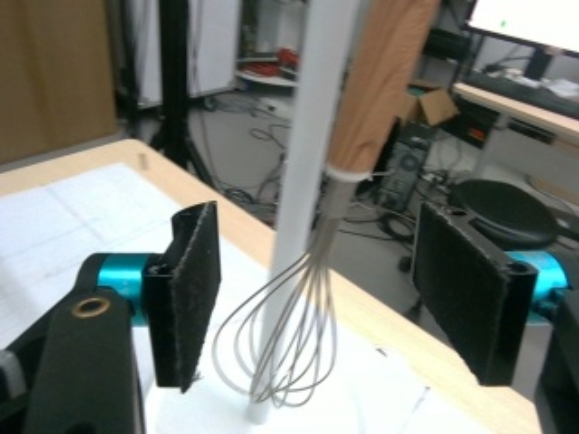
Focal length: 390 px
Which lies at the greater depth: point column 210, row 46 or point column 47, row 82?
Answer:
Point column 210, row 46
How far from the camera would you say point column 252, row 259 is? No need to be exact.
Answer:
2 ft
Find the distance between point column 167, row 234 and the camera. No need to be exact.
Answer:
2 ft
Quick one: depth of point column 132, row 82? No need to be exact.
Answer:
4 ft
